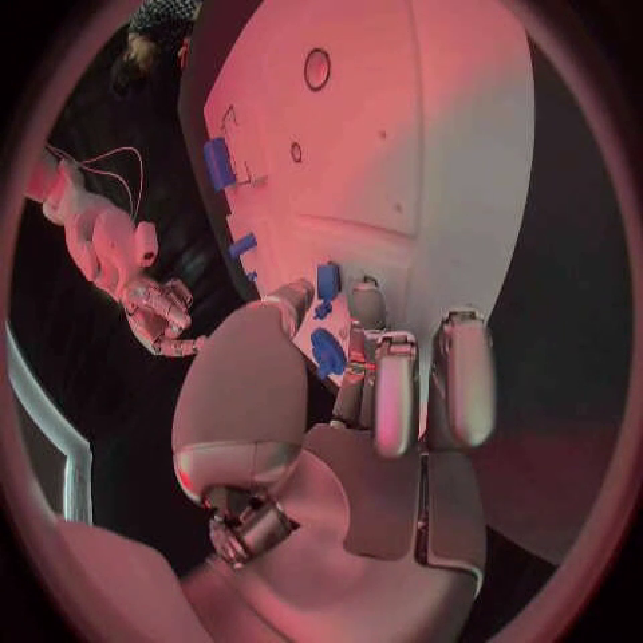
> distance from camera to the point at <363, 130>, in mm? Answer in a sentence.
From where the picture was taken, the point at <363, 130> is about 75 mm away.
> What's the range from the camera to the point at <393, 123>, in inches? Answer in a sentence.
The camera is separated from the point at <393, 123> by 2.5 in.
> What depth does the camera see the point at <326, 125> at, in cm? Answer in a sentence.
The point at <326, 125> is at a depth of 8.7 cm.
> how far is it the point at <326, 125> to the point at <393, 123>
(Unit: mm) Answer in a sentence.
Between the point at <326, 125> and the point at <393, 123>, the distance is 45 mm.
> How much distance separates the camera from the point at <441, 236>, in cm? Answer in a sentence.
The point at <441, 236> lies at roughly 7.8 cm from the camera.
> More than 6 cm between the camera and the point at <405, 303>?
yep
